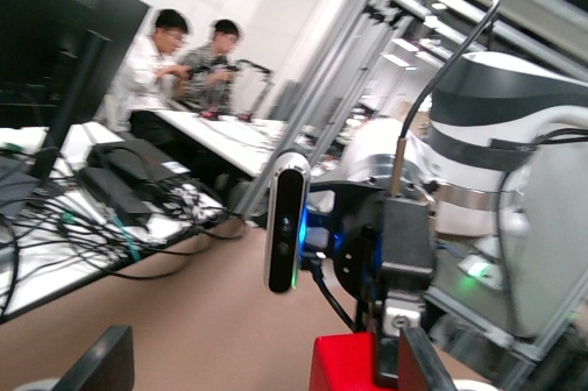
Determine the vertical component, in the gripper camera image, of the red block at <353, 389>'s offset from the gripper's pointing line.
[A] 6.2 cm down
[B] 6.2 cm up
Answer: [A] 6.2 cm down
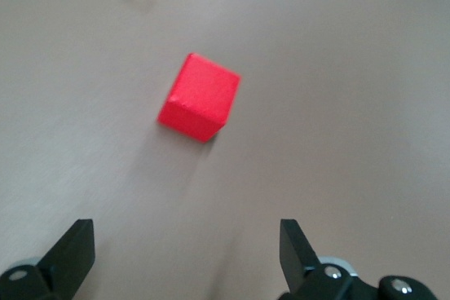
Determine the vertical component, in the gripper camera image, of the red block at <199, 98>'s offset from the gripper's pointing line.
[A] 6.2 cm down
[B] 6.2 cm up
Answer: [B] 6.2 cm up
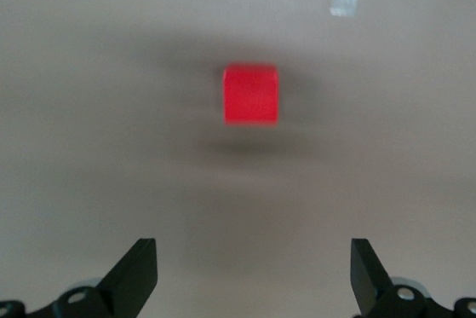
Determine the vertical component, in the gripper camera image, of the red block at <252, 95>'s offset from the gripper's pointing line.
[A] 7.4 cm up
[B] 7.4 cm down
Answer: [A] 7.4 cm up
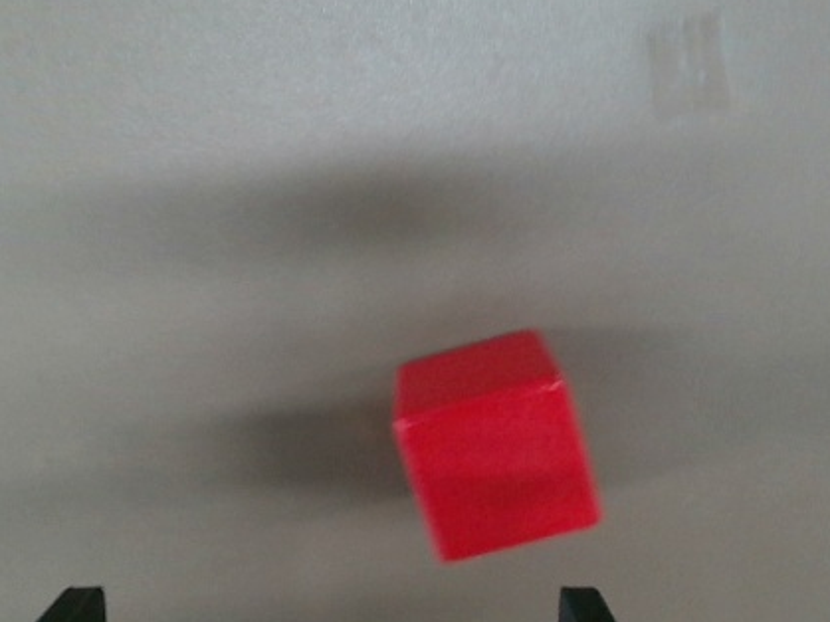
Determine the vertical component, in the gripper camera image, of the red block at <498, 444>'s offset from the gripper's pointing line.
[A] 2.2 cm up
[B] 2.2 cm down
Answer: [A] 2.2 cm up
